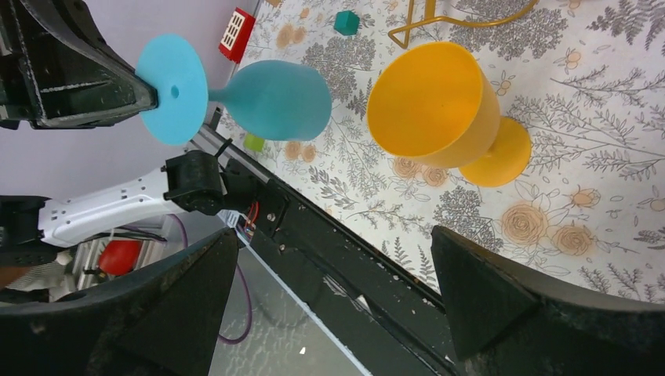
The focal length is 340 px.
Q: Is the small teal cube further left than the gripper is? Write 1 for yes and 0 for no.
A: 0
